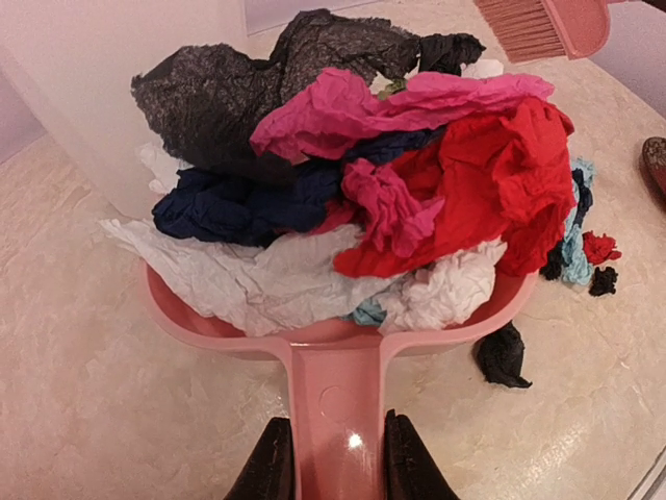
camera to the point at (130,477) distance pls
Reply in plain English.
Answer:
The point at (130,477) appears at a camera distance of 7.6 inches.
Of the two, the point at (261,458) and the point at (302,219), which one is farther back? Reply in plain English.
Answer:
When the point at (261,458) and the point at (302,219) are compared by camera distance, the farther is the point at (302,219).
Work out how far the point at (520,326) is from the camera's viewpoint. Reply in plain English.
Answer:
The point at (520,326) appears at a camera distance of 9.6 inches.
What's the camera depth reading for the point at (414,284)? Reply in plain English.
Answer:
Relative to the camera, the point at (414,284) sits at a depth of 4.0 inches.
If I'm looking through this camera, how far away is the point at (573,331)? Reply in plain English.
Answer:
The depth of the point at (573,331) is 9.3 inches.
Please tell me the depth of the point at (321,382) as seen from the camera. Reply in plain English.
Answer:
The photo places the point at (321,382) at a depth of 3.4 inches.
